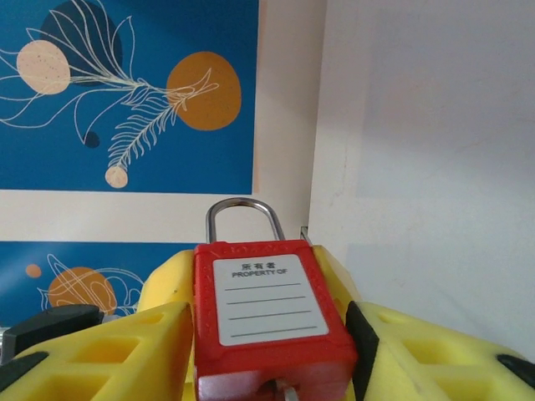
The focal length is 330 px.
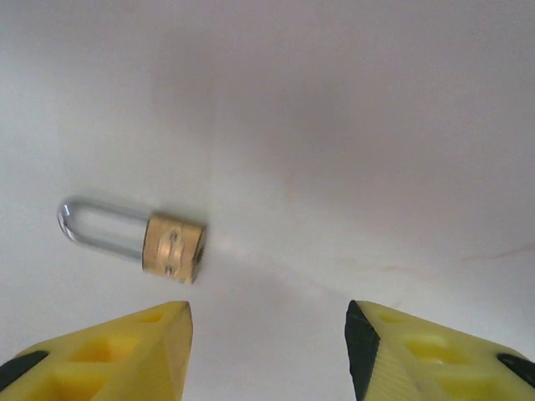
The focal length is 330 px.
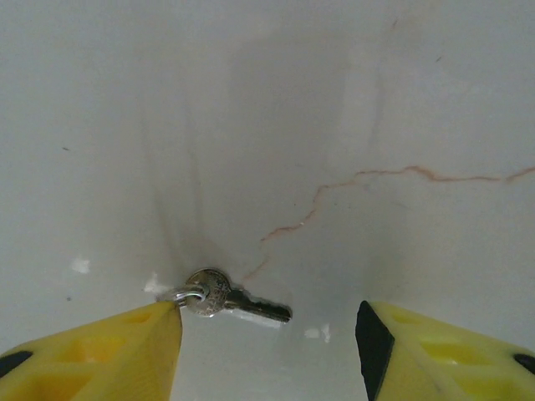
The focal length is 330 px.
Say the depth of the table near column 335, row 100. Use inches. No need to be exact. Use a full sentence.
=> The distance from the camera to the table near column 335, row 100 comes out to 3 inches.
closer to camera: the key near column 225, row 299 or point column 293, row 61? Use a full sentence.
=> For the key near column 225, row 299 versus point column 293, row 61, closer to the camera is point column 293, row 61.
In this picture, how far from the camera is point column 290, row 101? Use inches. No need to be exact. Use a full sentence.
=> Seen from the camera, point column 290, row 101 lies at a depth of 3 inches.
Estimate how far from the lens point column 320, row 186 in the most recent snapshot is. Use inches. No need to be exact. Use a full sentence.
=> The z-distance from the camera to point column 320, row 186 in the most recent snapshot is 3 inches.
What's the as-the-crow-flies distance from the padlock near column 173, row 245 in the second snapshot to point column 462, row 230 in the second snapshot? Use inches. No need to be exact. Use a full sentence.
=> distance from the padlock near column 173, row 245 in the second snapshot to point column 462, row 230 in the second snapshot is roughly 5 inches
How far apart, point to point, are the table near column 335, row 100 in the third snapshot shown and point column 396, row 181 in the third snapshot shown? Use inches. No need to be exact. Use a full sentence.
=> Between the table near column 335, row 100 in the third snapshot shown and point column 396, row 181 in the third snapshot shown, the distance is 1 inch.
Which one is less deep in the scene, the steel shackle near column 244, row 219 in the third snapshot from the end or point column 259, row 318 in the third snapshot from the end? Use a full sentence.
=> Checking the steel shackle near column 244, row 219 in the third snapshot from the end against point column 259, row 318 in the third snapshot from the end, the one with less depth is point column 259, row 318 in the third snapshot from the end.
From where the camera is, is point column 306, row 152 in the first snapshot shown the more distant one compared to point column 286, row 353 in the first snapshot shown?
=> Yes
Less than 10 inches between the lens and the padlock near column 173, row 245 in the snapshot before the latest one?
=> Yes
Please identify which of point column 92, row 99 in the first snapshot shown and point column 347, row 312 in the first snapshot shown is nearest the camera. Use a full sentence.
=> Between point column 92, row 99 in the first snapshot shown and point column 347, row 312 in the first snapshot shown, the one more in the foreground is point column 347, row 312 in the first snapshot shown.
